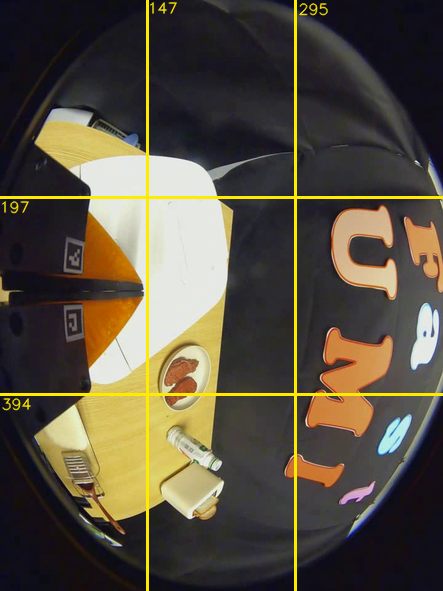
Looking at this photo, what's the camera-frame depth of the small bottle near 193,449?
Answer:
The small bottle near 193,449 sits about 15.8 inches away.
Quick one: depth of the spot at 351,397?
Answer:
About 15.9 inches from the camera.
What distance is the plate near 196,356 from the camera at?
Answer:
It's 19.9 inches away.
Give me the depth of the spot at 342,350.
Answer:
Depth: 17.8 inches.
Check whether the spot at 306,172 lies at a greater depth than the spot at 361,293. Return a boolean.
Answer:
true
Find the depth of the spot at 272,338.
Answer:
23.7 inches or so.
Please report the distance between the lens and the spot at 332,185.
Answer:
Maybe 20.2 inches.
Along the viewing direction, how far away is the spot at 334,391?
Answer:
About 17.6 inches from the camera.
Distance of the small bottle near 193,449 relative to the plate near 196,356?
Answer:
About 10.7 inches.
